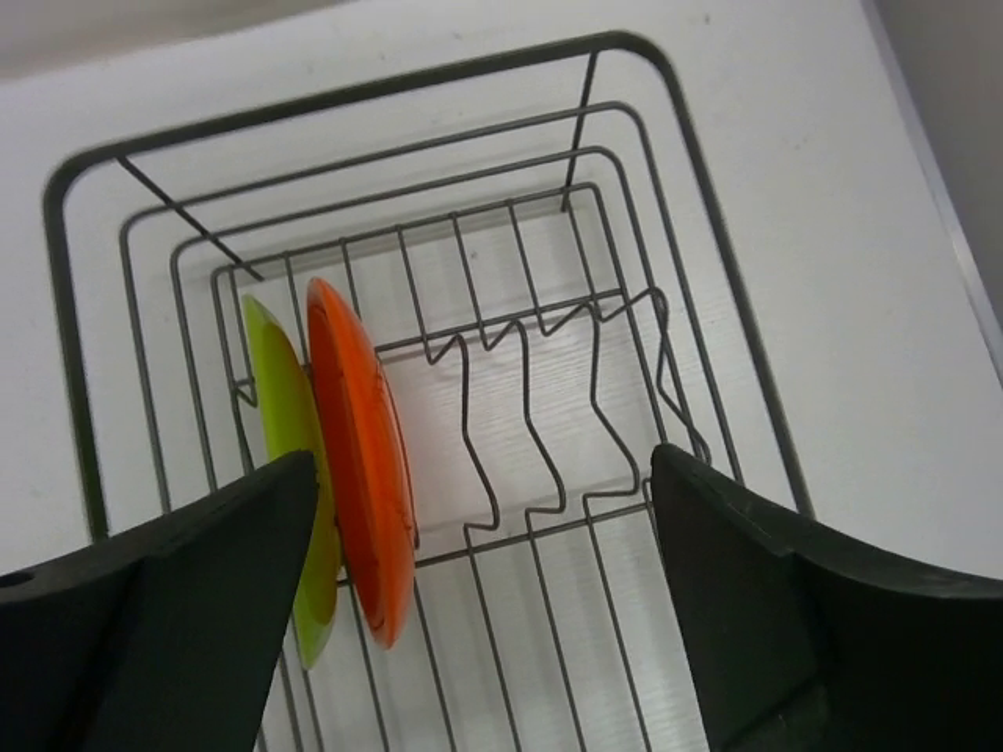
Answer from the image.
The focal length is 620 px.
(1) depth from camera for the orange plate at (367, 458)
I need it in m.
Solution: 0.19 m
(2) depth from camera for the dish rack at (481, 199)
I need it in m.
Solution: 0.35 m
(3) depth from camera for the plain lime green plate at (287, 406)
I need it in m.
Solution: 0.20 m
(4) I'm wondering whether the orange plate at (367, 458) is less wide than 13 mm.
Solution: no
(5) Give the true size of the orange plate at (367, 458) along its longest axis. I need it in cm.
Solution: 13 cm
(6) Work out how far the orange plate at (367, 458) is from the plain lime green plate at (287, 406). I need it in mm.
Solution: 34 mm
